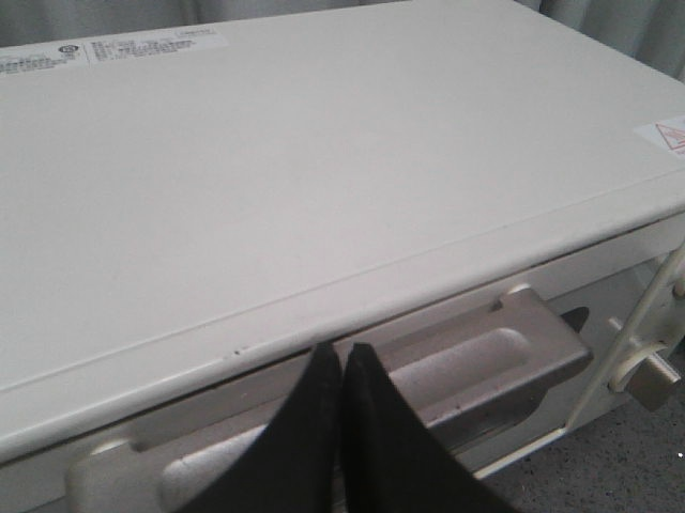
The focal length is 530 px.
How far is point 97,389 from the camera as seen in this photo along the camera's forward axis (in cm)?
11.1

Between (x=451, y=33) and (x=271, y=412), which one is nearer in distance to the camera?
(x=271, y=412)

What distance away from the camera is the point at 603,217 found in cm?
16.6

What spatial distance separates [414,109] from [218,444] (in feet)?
0.485

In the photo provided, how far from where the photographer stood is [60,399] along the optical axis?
0.109 meters

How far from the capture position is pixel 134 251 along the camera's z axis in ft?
0.469

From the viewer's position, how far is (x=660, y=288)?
219 mm

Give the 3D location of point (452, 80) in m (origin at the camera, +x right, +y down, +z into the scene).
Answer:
(0.049, -0.069, 0.237)

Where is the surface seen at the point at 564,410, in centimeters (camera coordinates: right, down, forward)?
(11.4, 9.0, 27.3)

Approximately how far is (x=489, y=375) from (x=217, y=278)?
0.245 feet

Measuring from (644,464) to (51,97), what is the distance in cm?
36.4

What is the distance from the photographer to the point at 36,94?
207 mm

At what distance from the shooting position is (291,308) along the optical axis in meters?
0.131

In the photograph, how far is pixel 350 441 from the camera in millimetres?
90

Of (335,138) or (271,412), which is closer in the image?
(271,412)

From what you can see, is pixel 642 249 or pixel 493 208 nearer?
pixel 493 208

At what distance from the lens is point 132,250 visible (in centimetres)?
14.3

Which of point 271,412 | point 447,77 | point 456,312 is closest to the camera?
point 271,412

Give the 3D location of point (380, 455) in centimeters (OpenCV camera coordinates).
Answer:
(0.5, 3.0, 7.2)

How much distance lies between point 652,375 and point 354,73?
0.206 meters

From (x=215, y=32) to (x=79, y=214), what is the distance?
147 millimetres

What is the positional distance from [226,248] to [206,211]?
0.018 metres

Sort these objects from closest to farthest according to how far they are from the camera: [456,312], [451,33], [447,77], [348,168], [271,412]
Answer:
1. [271,412]
2. [456,312]
3. [348,168]
4. [447,77]
5. [451,33]
